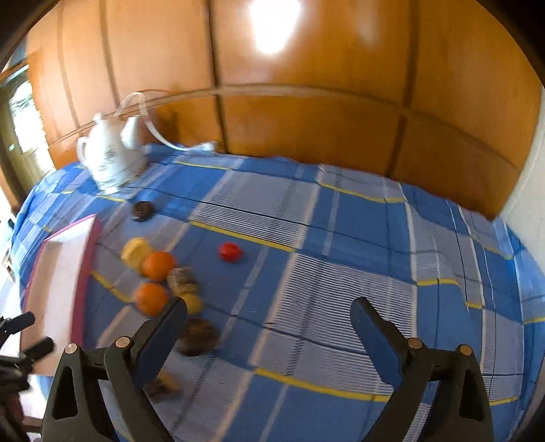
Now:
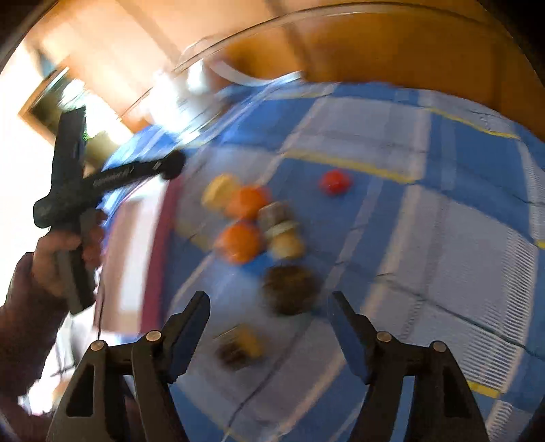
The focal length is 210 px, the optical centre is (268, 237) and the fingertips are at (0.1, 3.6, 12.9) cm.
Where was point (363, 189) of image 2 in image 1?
[254, 256]
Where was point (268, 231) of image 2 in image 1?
[176, 290]
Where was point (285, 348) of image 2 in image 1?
[196, 382]
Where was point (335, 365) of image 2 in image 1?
[240, 391]
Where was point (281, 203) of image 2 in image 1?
[186, 268]
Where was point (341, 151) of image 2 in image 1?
[238, 223]
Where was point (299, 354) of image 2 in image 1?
[209, 386]
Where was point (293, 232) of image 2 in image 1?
[195, 292]
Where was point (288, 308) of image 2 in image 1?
[194, 351]
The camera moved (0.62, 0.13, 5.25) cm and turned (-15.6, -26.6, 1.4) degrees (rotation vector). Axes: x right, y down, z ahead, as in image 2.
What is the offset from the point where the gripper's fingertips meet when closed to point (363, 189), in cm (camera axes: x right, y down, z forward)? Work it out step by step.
In image 1: (254, 256)
Lens distortion: small
With the camera's turn undone = (254, 256) rotated by (15.6, 26.6, -1.4) degrees = (357, 195)
Disparity in x = 357 - 363 = -6 px, too small to triangulate
Estimated depth: about 19.4 cm
Right of the camera: about 9.7 cm
Down from the camera: about -4.9 cm
From the fingertips = (right, down, depth) - fingertips = (9.7, -4.9, 19.4) - (0.1, 3.6, 12.9) = (9.6, -8.5, 6.5) cm
Between the fingers? no
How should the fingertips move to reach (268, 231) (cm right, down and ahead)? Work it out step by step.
In image 1: (176, 290)
Lens distortion: too large to triangulate
Estimated depth: about 19.3 cm
Right of the camera = (x - centre x) * depth / focal length = (268 - 268) * 19.3 / 210 = 0.0 cm
Down from the camera = (y - centre y) * depth / focal length = (231 - 237) * 19.3 / 210 = -0.6 cm
From the fingertips = (right, down, depth) - fingertips = (0.0, -0.6, 19.3) - (0.1, 3.6, 12.9) = (-0.1, -4.2, 6.4) cm
Between the fingers? no
